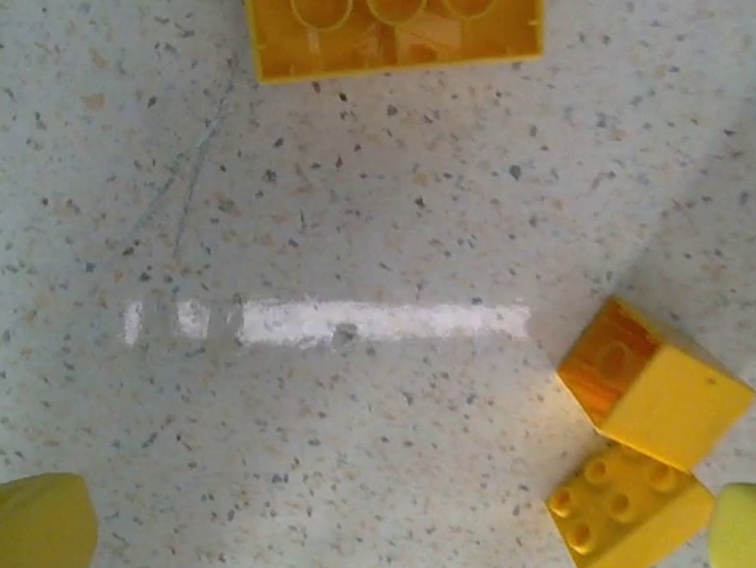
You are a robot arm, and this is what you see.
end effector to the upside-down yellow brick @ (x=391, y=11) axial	7.9 cm.
